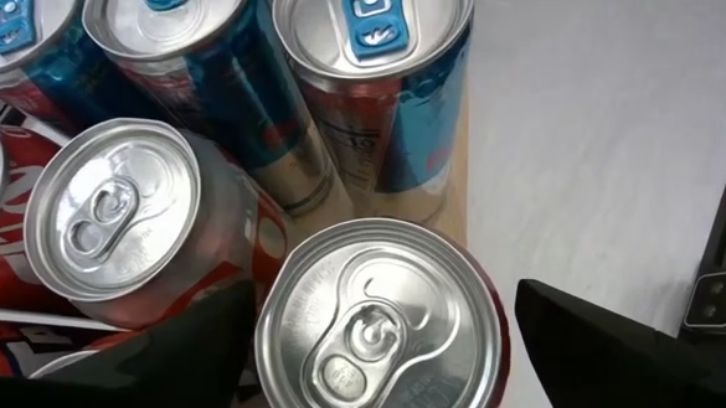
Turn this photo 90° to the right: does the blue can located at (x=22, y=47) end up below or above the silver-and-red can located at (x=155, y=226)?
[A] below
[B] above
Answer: B
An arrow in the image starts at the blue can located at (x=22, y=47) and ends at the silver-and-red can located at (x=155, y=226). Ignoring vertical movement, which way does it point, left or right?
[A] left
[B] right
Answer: B
